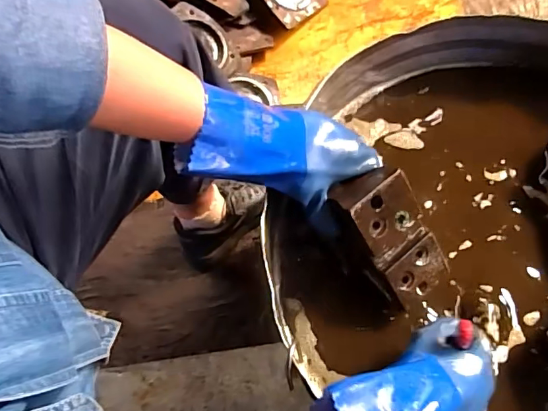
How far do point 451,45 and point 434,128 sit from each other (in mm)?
118

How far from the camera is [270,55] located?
115.7 centimetres

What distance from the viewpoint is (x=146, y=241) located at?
97.8 centimetres

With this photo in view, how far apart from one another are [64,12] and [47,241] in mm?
265

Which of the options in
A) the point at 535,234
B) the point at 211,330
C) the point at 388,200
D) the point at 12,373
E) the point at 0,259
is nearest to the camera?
the point at 12,373

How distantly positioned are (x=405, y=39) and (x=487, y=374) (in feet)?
1.410

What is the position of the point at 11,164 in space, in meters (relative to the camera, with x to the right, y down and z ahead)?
(-0.236, -0.034, 0.487)

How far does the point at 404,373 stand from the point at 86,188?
36.3 cm

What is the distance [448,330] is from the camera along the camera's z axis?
45.3cm

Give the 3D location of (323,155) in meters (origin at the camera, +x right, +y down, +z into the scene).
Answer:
(0.054, -0.051, 0.497)

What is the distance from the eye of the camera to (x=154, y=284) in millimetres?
941

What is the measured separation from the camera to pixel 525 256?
1.782 feet

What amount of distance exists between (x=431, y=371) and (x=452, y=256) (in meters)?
0.217

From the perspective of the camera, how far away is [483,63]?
66.0cm

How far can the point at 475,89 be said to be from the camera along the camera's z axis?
25.62 inches

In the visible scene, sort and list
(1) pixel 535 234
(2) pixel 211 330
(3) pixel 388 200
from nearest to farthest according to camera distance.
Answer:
1. (3) pixel 388 200
2. (1) pixel 535 234
3. (2) pixel 211 330

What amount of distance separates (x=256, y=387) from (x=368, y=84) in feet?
1.746

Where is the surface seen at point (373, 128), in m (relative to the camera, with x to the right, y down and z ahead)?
(0.139, -0.105, 0.647)

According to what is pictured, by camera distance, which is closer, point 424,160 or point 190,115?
point 190,115

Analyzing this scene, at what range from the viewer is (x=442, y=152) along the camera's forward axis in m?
0.620

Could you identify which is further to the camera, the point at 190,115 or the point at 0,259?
the point at 190,115

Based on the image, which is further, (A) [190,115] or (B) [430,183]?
(B) [430,183]

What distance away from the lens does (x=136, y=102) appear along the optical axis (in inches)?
15.22
